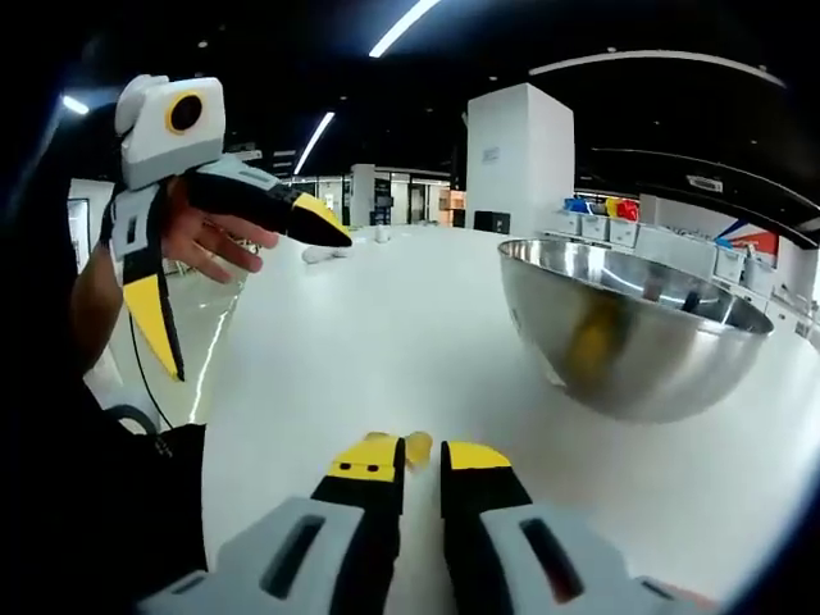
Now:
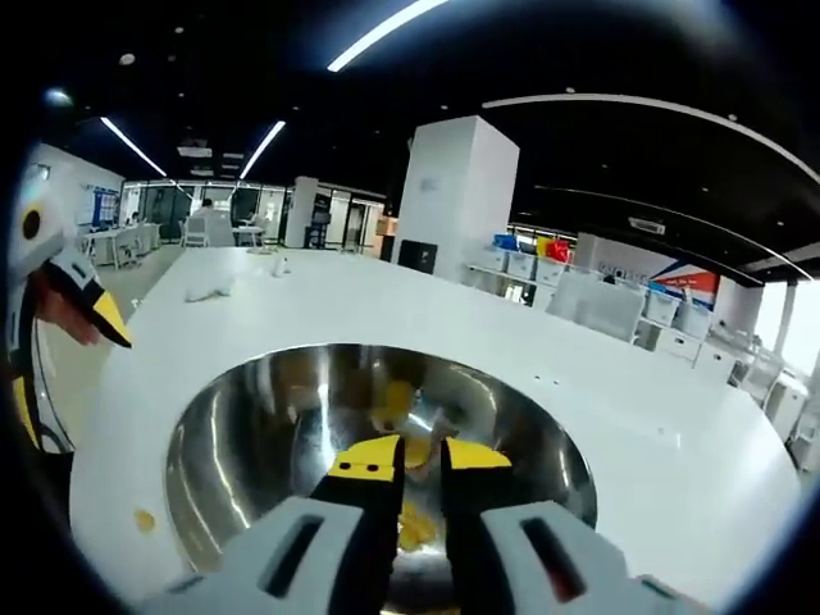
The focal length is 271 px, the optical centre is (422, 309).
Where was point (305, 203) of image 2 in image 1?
[365, 189]
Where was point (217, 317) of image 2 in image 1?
[349, 270]
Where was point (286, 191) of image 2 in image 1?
[343, 180]
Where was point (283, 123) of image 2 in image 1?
[332, 114]
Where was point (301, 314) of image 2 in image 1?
[433, 263]
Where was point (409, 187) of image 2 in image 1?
[472, 160]
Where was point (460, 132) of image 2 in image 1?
[513, 101]
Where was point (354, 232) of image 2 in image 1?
[417, 212]
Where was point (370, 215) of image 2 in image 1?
[431, 194]
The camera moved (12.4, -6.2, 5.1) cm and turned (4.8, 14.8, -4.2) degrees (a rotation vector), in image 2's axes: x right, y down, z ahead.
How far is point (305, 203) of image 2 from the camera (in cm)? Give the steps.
Match in image 1: (365, 189)
Lens distortion: too large to triangulate
Depth by eye ≈ 544.5 cm
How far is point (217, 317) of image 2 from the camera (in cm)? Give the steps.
Match in image 1: (349, 270)
Lens distortion: too large to triangulate
Depth by eye ≈ 39.1 cm
